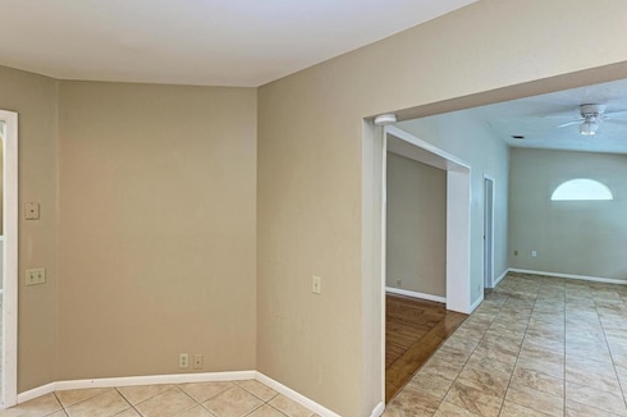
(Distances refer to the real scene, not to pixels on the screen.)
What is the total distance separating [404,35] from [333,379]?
2.41 meters

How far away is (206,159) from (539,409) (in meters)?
3.42

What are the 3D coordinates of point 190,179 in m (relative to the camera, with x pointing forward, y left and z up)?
(2.76, 1.12, 0.26)

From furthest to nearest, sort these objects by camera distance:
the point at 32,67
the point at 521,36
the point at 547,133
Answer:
the point at 547,133, the point at 32,67, the point at 521,36

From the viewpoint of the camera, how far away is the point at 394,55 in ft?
6.83

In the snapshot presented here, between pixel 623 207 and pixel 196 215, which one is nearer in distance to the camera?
pixel 196 215

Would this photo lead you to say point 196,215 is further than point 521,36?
Yes

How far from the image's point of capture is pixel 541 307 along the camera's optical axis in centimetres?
557

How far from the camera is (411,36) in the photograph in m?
2.00

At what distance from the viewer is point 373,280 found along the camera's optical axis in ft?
7.91

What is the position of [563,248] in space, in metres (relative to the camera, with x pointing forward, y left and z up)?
(7.74, -5.49, -0.89)

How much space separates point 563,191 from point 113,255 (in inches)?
351

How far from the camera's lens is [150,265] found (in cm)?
268

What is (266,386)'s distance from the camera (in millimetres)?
2801

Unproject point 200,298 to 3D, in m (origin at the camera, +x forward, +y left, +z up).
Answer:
(2.79, 1.04, -0.82)

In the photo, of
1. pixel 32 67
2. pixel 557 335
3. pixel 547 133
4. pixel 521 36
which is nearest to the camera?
pixel 521 36

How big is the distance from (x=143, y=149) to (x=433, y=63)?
2.32 meters

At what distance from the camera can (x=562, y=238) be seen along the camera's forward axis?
7.74 metres

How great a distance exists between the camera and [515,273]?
810 cm

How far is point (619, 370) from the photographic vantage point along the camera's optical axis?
11.5ft

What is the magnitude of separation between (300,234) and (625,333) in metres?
4.73

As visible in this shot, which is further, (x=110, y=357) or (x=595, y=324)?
(x=595, y=324)

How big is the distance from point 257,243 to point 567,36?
2.39 m
